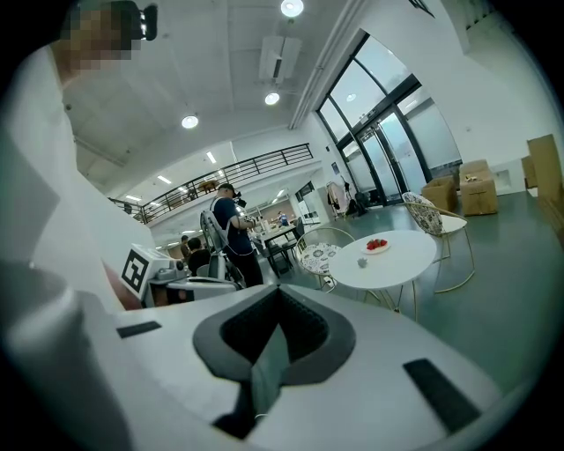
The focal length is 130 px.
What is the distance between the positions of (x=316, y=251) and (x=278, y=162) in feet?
15.021

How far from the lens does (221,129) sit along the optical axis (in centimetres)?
403.3

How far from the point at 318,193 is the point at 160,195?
6.121m

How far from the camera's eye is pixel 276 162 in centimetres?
486.5

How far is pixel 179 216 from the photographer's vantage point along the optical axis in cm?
417.8

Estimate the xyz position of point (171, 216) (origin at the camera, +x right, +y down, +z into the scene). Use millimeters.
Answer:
(-4034, -276, 4058)

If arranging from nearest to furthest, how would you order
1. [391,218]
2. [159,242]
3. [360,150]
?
1. [391,218]
2. [360,150]
3. [159,242]

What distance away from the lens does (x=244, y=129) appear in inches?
170.45

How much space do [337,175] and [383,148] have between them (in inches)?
71.01

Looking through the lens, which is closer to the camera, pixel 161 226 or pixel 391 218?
pixel 391 218

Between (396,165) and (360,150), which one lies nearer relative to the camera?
(396,165)

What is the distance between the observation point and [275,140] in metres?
4.876

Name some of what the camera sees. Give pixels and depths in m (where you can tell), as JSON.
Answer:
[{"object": "person", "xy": [224, 233]}, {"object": "plate", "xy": [376, 247], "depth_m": 0.539}]

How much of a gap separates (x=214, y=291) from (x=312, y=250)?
1.058m

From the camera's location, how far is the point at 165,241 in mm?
4299

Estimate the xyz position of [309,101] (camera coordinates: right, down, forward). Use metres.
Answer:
(0.995, -4.384, 3.750)

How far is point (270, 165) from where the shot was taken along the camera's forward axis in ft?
15.774

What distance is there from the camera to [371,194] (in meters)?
3.809
